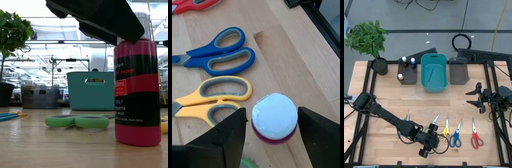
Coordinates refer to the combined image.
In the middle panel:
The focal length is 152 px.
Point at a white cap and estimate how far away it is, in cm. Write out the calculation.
Pixel: (274, 116)
Edge pixels: (256, 130), (293, 103)
Span in the image = sqrt((293 - 256)**2 + (130 - 103)**2) = 46 px
Physical span ~ 2.6 cm
Distance from the camera = focal length * physical span / span in the image = 152 * 2.6 / 46 = 8.6 cm
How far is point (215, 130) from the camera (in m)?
0.071
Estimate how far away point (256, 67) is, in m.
0.207
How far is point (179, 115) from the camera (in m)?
0.189
